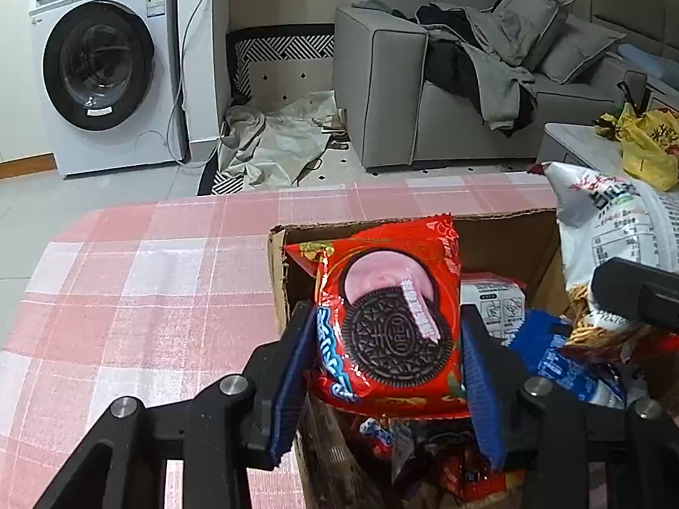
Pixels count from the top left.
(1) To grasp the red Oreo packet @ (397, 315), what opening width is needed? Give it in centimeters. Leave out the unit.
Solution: 4
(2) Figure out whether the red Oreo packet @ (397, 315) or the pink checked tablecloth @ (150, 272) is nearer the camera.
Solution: red Oreo packet
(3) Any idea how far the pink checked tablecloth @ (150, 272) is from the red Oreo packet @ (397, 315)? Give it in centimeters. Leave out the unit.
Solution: 37
